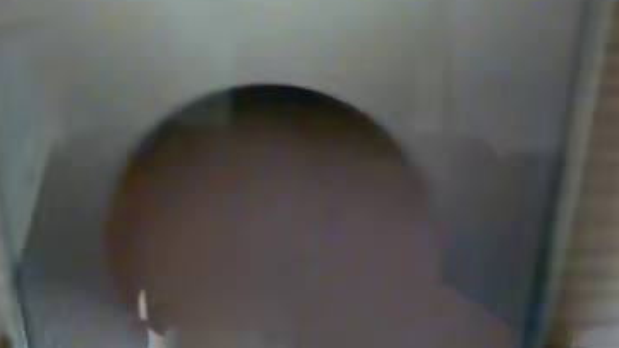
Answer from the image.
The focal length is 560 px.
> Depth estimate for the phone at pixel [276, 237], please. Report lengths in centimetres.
8.4 cm
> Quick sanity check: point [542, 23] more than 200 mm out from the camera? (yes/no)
No
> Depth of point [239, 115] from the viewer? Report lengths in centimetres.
7.9 cm
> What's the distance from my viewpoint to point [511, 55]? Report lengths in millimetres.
77 mm
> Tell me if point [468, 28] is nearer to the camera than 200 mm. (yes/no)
Yes
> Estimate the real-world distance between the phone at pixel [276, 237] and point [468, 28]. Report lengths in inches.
1.6 in
